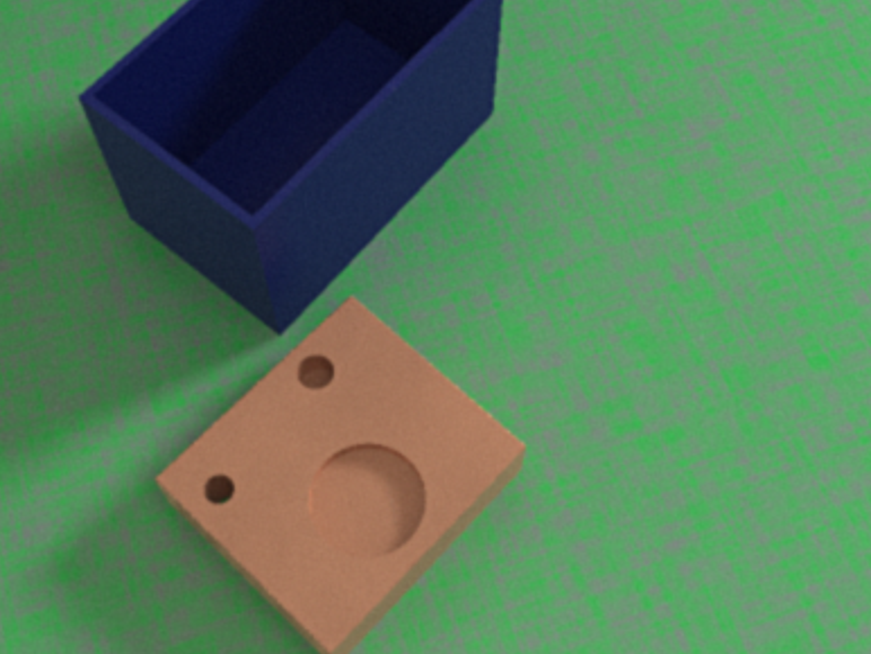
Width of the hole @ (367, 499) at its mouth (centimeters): 3.6 cm
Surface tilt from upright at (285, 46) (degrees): 0 degrees
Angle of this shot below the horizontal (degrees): 66 degrees
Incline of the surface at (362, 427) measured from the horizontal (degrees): 0 degrees
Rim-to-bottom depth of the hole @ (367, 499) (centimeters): 0.5 cm
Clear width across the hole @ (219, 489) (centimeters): 0.9 cm
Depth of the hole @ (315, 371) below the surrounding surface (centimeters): 1.2 cm
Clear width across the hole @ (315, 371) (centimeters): 1.2 cm
